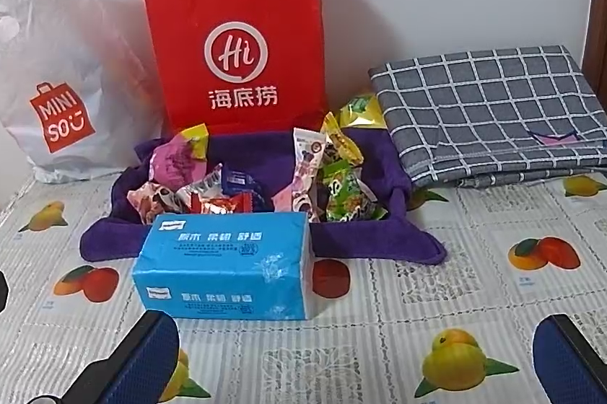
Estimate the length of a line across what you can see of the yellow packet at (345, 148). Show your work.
Real span ≈ 6.9 cm
Opposite edges: (323, 120), (359, 165)
Apparent span = √((359 − 323)² + (165 − 120)²) = 58 px
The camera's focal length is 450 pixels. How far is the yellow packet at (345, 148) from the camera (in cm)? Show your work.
Depth = focal length × real span ÷ apparent span = 450 × 6.9 ÷ 58 = 53.5 cm
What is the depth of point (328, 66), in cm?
67.4
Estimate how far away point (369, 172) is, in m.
0.554
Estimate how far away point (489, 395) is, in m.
0.306
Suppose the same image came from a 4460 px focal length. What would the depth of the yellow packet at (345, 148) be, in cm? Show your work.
Depth = focal length × real span ÷ apparent span = 4460 × 6.9 ÷ 58 = 530.6 cm
